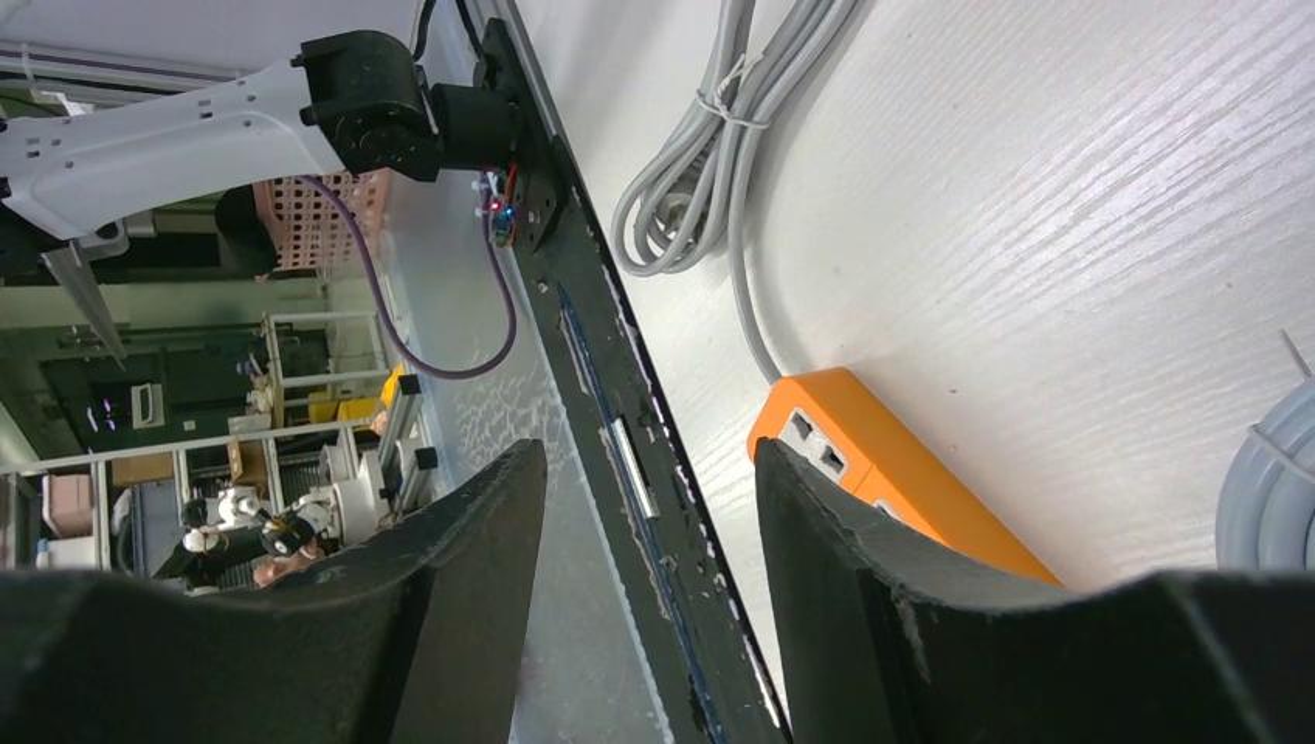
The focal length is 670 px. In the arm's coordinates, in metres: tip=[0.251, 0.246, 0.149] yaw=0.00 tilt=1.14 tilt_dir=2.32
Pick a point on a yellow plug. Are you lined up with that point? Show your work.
Yellow plug: pixel (824, 414)
Going straight down, the gripper lands at: (995, 385)
Gap right in the picture ≈ -0.050 m
Gap up in the picture ≈ -0.016 m
Picture right, in the arm's axes = (cos(yaw), sin(yaw)) = (cos(0.00), sin(0.00)) = (1.000, 0.000)
Picture up, in the arm's axes = (-sin(yaw), cos(yaw)) = (0.000, 1.000)
Move = gap right × picture right + gap up × picture up = -0.050 × (1.000, 0.000) + (-0.016) × (0.000, 1.000) = (-0.050, -0.016) m
New position = tip + move = (0.251, 0.246) + (-0.050, -0.016) = (0.201, 0.230) m
Length of the move = √((-0.050)² + (-0.016)²) = 0.052 m
Lined up (within 0.02 m)? 0.052 ≥ 0.02, so no
